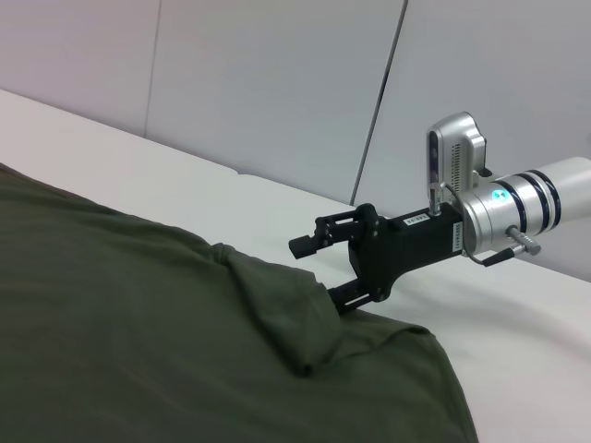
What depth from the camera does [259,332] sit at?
0.45 metres

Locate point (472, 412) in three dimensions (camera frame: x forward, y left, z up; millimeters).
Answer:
(417, -134, -138)

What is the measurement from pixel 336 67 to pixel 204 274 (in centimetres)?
38.5

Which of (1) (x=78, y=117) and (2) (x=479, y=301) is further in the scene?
(1) (x=78, y=117)

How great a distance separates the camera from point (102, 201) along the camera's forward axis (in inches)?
25.11

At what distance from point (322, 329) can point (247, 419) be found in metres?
0.13

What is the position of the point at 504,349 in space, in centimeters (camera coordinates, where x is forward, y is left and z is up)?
(51.4, -19.5, -11.3)

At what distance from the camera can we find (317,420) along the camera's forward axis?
367 mm

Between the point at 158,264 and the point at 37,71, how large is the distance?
2.065ft

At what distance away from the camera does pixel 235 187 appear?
2.581 ft

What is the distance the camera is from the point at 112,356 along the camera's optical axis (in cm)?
38.3

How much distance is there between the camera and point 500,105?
69.6 cm

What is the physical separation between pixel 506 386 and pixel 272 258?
25.1 centimetres

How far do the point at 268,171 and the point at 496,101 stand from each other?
1.098 feet

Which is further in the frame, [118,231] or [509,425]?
[118,231]

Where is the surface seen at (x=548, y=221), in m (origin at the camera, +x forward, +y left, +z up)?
(0.474, -0.216, 0.003)

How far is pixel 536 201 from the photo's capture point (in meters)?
0.47

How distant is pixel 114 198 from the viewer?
654mm

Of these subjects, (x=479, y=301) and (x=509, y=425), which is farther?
(x=479, y=301)

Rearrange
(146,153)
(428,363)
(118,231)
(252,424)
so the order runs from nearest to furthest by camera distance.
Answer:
(252,424)
(428,363)
(118,231)
(146,153)

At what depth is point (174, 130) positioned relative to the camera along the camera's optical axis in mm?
903

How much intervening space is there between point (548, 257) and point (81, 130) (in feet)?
2.33

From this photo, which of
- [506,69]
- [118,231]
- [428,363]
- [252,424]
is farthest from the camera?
[506,69]
